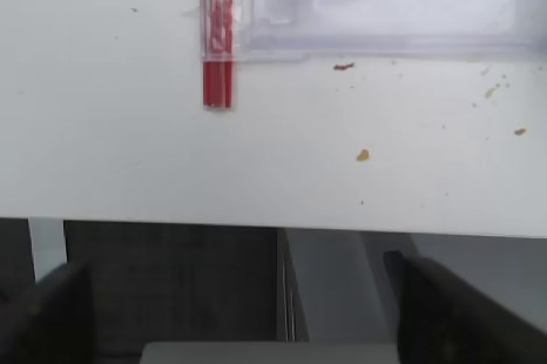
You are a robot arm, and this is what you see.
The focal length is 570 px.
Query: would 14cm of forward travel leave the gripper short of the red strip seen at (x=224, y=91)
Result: No.
